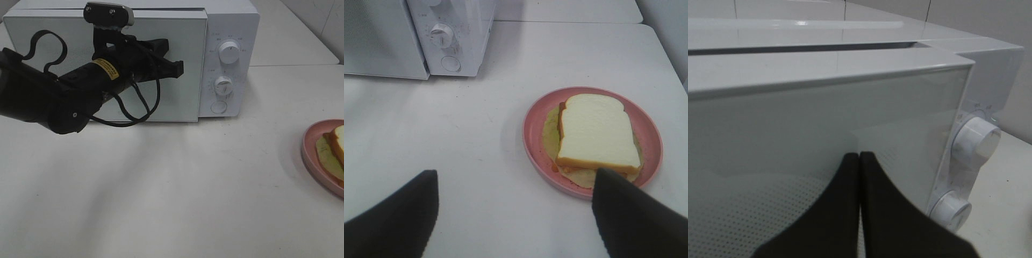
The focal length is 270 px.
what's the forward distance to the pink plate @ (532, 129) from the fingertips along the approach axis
12.1 inches.

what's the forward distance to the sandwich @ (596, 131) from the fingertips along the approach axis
10.2 inches.

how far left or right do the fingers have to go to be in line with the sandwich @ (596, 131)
4.9 inches to the right.

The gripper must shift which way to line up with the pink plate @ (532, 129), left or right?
Right.

